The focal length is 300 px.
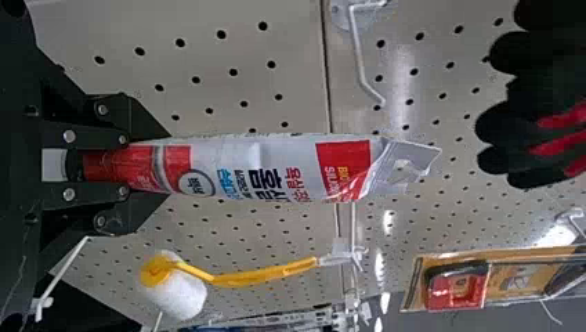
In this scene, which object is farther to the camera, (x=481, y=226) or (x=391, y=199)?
(x=481, y=226)

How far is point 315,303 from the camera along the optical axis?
59.9cm

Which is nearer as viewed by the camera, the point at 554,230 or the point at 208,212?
the point at 208,212

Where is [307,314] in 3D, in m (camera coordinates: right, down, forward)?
(0.018, 0.196, 0.389)

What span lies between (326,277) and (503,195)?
0.29m

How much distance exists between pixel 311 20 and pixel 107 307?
622 millimetres

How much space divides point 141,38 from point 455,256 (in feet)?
1.25

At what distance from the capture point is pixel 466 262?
1.157 ft

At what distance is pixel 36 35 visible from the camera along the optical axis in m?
0.19

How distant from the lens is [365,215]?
0.38 meters

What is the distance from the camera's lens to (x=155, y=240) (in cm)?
37.2

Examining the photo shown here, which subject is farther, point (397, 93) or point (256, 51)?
point (397, 93)

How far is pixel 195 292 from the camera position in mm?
279

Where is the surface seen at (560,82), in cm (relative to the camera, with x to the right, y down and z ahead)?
(10.1, -3.1, 11.2)

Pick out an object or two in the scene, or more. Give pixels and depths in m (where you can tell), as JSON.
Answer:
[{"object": "pegboard", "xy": [386, 118], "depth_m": 0.272}, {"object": "white-and-red tube", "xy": [277, 168]}]

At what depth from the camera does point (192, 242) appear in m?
0.39

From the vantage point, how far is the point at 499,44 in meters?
0.13

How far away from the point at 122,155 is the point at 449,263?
0.37 metres
